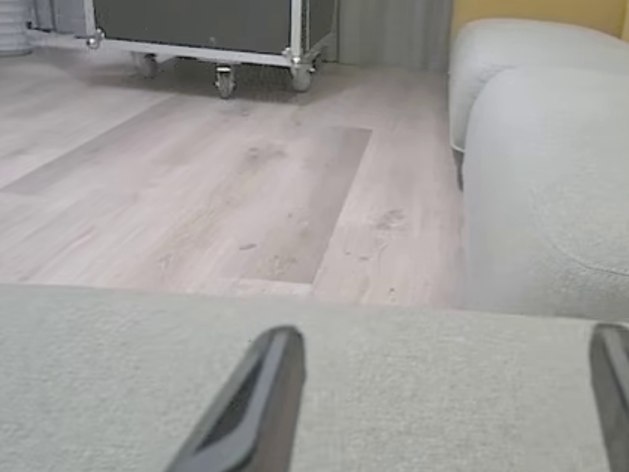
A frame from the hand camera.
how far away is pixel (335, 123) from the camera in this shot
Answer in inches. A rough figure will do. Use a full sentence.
The range from the camera to pixel (335, 123) is 95in.
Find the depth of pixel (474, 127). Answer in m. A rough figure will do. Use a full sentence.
Relative to the camera, pixel (474, 127) sits at a depth of 1.34m.
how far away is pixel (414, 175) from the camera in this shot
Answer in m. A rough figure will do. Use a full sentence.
The distance from the camera to pixel (414, 175) is 1.93m.
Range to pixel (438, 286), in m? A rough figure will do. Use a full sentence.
From the viewpoint of this photo, pixel (438, 286) is 1.30m away.
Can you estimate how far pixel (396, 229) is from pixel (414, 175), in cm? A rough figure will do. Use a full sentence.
The Euclidean distance from pixel (414, 175) to pixel (396, 229) measures 40cm.
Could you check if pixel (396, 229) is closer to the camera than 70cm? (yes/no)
no
